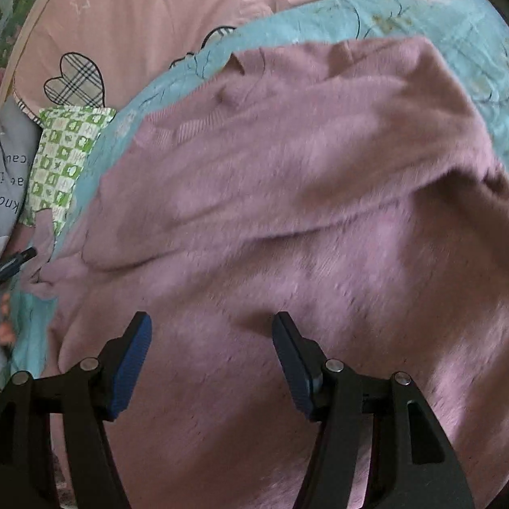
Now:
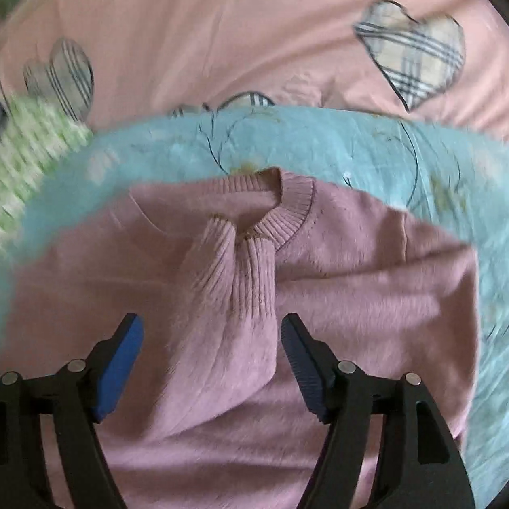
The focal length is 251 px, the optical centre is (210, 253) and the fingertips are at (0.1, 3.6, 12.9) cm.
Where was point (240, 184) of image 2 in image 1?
[215, 79]
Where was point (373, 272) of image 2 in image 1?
[326, 78]
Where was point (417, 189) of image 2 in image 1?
[362, 27]
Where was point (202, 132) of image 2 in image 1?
[190, 68]
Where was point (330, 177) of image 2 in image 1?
[279, 45]
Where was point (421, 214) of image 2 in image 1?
[367, 38]
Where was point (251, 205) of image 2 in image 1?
[223, 85]
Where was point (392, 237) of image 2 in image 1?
[340, 56]
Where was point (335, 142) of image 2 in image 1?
[284, 28]
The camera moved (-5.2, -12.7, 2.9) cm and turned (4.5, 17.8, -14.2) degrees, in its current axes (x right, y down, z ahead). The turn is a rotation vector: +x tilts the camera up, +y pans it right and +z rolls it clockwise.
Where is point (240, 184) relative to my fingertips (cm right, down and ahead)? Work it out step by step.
Match in image 1: (215, 79)
Lens distortion: too large to triangulate
Depth ≈ 23.4 cm
Right of the camera ≈ 2.8 cm
Down from the camera ≈ -6.6 cm
From the fingertips = (right, down, depth) - fingertips = (2.8, -6.6, 23.4) - (0.1, 3.6, 12.9) = (2.7, -10.2, 10.5) cm
Between the fingers? no
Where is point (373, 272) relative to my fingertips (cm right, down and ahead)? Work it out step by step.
Match in image 1: (326, 78)
Lens distortion: too large to triangulate
Depth ≈ 16.3 cm
Right of the camera ≈ 12.5 cm
Down from the camera ≈ 1.4 cm
From the fingertips = (right, down, depth) - fingertips = (12.5, 1.4, 16.3) - (0.1, 3.6, 12.9) = (12.4, -2.2, 3.4) cm
Between the fingers? no
